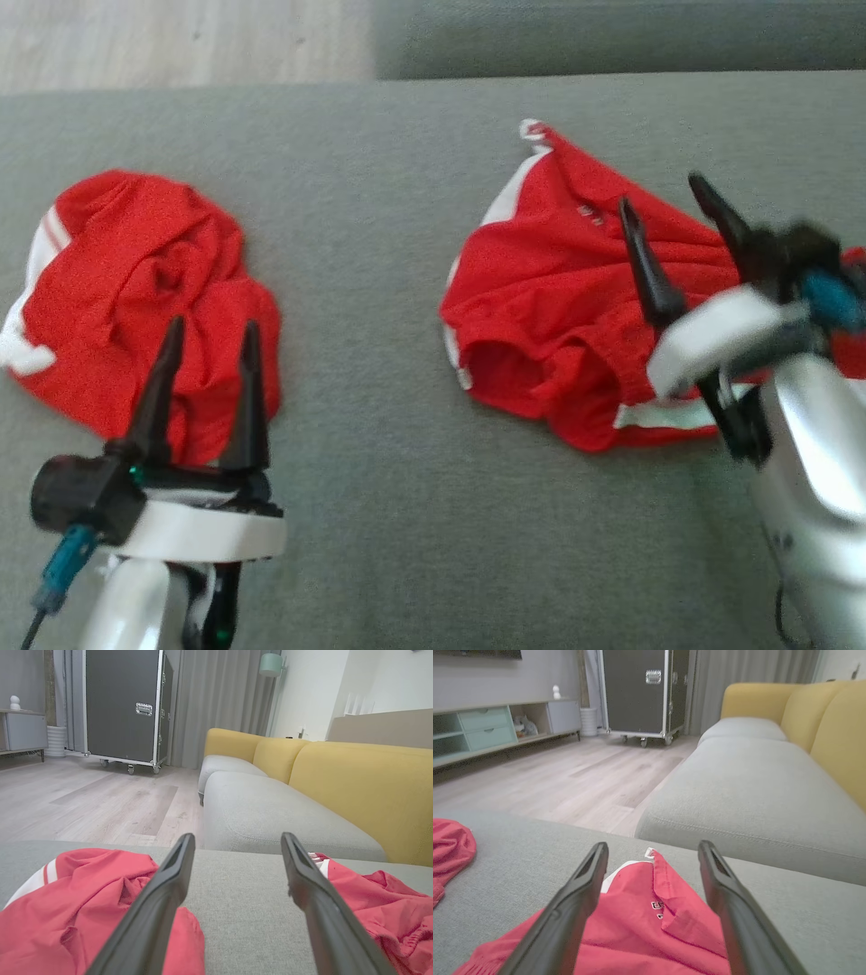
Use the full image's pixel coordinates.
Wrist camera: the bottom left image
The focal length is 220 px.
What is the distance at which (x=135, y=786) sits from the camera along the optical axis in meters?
2.078

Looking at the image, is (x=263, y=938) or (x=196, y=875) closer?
(x=263, y=938)

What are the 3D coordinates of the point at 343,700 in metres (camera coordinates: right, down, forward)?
(0.990, -0.880, 1.663)

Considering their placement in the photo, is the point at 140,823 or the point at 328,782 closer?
the point at 328,782

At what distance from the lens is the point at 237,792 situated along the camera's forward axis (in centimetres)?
96.9

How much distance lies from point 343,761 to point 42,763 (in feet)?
9.057

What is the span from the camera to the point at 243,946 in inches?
8.38

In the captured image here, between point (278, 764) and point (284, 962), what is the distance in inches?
69.65

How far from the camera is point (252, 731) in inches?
134.80

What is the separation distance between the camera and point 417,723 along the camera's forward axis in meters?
0.980

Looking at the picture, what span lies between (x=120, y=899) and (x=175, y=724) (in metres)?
3.458

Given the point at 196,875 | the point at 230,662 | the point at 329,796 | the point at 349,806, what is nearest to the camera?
the point at 196,875

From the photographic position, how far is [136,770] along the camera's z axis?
271.1cm

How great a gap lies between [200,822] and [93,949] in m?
1.344

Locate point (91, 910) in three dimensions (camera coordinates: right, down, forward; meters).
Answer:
(-0.098, 0.077, 0.176)

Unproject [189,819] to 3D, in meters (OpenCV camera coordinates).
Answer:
(-0.181, 0.052, 1.508)

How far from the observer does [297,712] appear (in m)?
2.364

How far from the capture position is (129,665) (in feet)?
7.049

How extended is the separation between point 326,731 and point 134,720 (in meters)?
1.808

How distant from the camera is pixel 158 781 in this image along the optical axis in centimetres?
237.6

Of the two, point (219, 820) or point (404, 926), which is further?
point (219, 820)

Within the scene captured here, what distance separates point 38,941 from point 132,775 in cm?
248.0

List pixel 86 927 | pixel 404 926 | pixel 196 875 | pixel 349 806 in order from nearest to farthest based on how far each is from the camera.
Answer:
pixel 86 927
pixel 404 926
pixel 196 875
pixel 349 806
